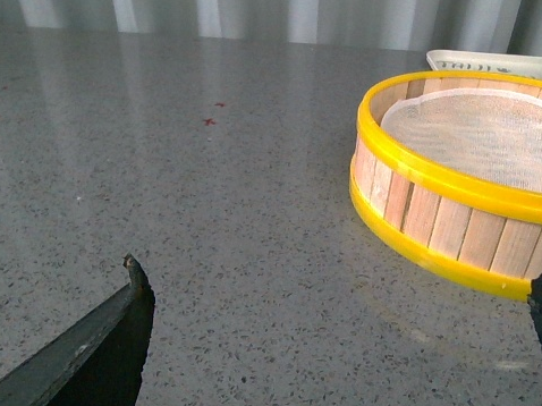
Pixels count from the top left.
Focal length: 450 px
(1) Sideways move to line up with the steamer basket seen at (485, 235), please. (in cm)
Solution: Relative to the jaws, the side-to-side position of the steamer basket seen at (485, 235) is 9.3 cm right.
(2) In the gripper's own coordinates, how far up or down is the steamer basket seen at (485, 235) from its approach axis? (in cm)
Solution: The up/down move of the end effector in its own frame that lines it up with the steamer basket seen at (485, 235) is 7.0 cm down.
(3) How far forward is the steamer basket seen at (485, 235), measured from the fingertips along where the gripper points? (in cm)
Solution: The approach depth from the fingertips to the steamer basket seen at (485, 235) is about 12.3 cm.
